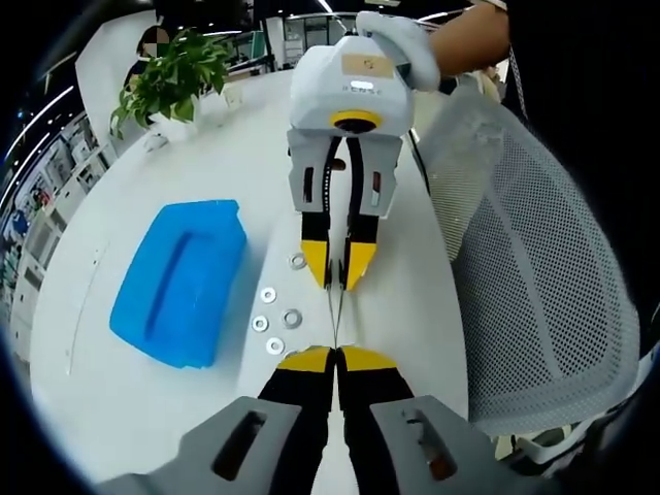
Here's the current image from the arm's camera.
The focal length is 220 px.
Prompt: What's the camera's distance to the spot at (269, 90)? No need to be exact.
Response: About 0.73 metres

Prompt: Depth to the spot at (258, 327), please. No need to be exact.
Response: About 0.18 metres

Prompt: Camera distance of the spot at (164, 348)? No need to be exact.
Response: About 0.15 metres

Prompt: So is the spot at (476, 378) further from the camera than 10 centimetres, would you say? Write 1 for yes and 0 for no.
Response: 1

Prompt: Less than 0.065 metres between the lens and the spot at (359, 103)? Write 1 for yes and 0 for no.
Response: 0

